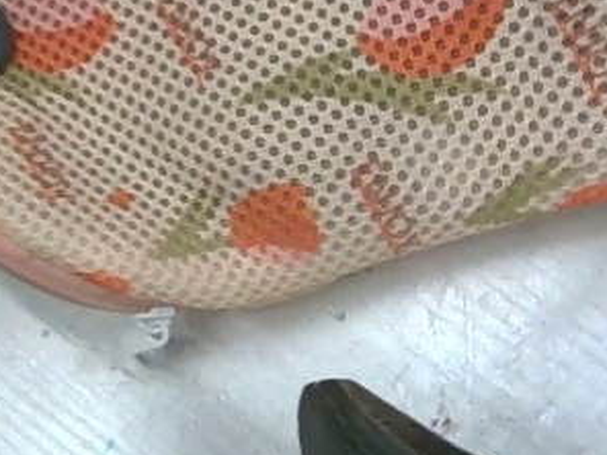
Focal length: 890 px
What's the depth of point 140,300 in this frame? It's 205 millimeters away.
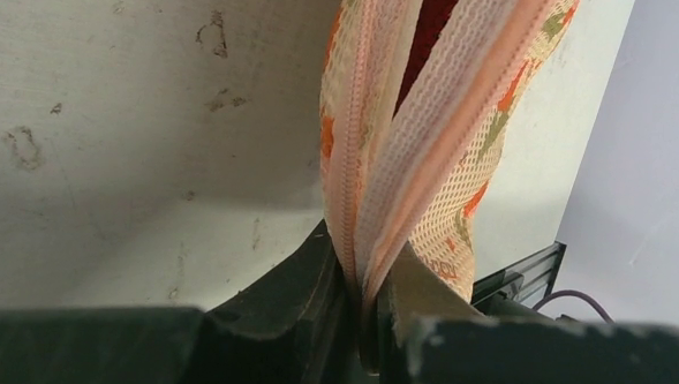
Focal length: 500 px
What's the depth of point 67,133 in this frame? It's 131 millimeters away.
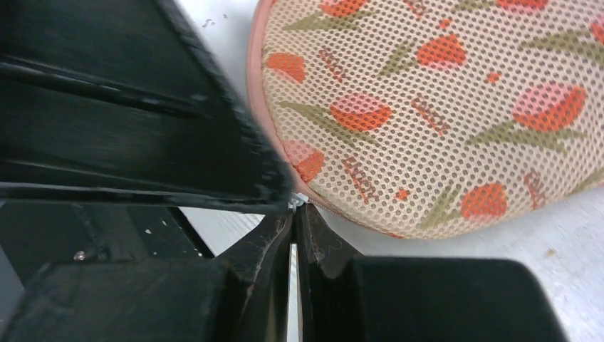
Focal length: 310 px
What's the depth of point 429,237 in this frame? It's 137 millimeters away.
